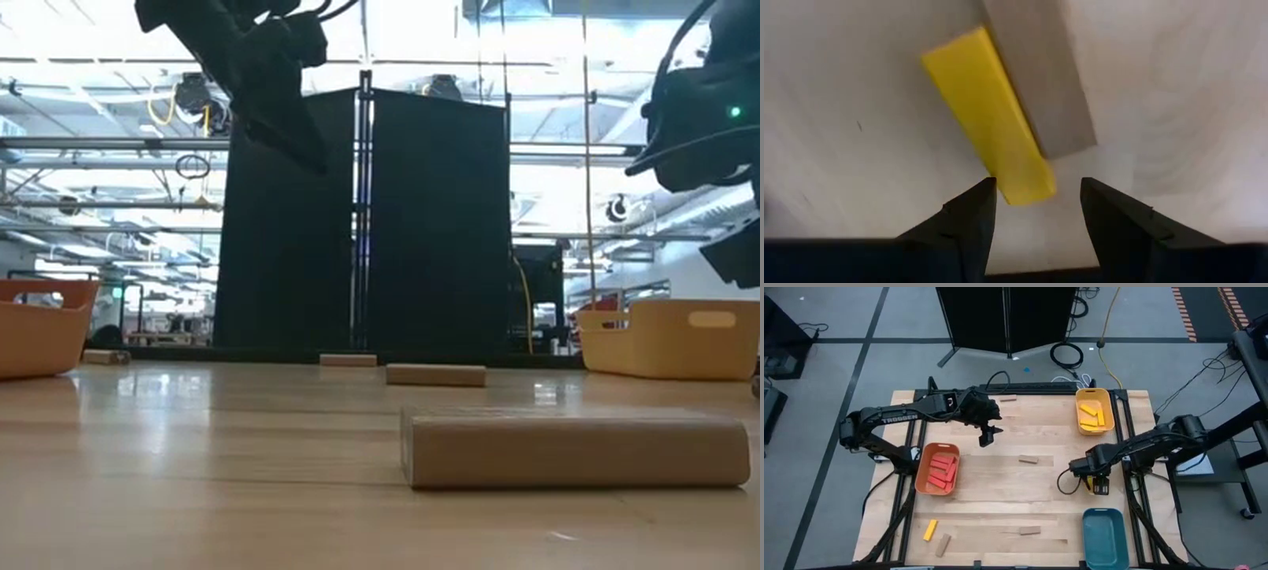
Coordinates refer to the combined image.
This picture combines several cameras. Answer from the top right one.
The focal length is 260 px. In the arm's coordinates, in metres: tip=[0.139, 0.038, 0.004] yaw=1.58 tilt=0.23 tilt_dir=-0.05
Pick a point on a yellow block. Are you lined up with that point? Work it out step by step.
Yellow block: pixel (988, 112)
Spot straight below the gripper: (1042, 186)
Gap right in the picture ≈ -0.021 m
Gap up in the picture ≈ 0.036 m
Picture right, in the arm's axes = (cos(yaw), sin(yaw)) = (cos(1.58), sin(1.58)) = (-0.009, 1.000)
Picture up, in the arm's axes = (-sin(yaw), cos(yaw)) = (-1.000, -0.009)
Move = gap right × picture right + gap up × picture up = -0.021 × (-0.009, 1.000) + 0.036 × (-1.000, -0.009) = (-0.036, -0.021) m
Goal = tip + move = (0.139, 0.038) + (-0.036, -0.021) = (0.103, 0.017) m
Length of the move = √((-0.036)² + (-0.021)²) = 0.042 m
Lined up (within 0.02 m)? 0.042 ≥ 0.02, so no
